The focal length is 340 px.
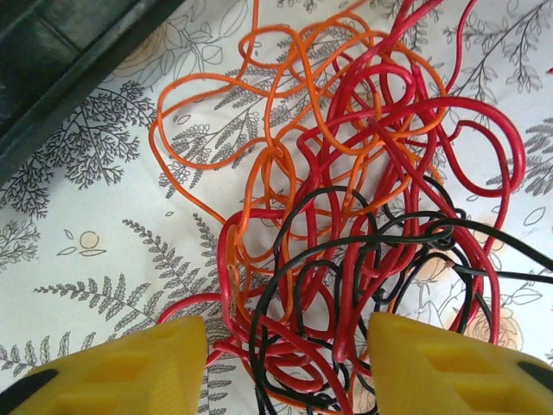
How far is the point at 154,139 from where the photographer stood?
5.44 inches

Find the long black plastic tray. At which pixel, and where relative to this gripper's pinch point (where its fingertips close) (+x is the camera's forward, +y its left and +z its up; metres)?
(60,52), offset (0.011, 0.070, 0.083)

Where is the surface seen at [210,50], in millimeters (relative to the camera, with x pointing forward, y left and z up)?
(143, 29, 67)

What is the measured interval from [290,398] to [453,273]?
0.259 feet

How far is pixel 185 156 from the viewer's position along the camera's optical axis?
138 millimetres

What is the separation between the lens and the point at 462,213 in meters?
0.134

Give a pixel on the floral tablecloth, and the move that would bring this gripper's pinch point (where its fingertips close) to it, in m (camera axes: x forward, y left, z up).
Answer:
[86,259], offset (0.039, 0.079, 0.014)

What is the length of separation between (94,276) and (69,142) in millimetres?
56

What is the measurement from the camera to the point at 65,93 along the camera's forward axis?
0.352 ft

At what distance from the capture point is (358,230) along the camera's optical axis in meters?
0.123

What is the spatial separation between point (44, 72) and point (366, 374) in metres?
0.144

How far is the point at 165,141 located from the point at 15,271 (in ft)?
0.257

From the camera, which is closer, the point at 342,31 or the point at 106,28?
the point at 106,28

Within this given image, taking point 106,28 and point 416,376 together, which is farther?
point 106,28

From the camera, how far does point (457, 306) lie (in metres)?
0.133

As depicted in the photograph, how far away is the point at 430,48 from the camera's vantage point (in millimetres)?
144

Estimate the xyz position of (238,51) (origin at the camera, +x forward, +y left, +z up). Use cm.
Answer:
(14.3, 1.8, 6.7)

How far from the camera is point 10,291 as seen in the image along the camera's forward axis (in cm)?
13.1

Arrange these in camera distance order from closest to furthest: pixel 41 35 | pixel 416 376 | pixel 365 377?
pixel 416 376, pixel 41 35, pixel 365 377
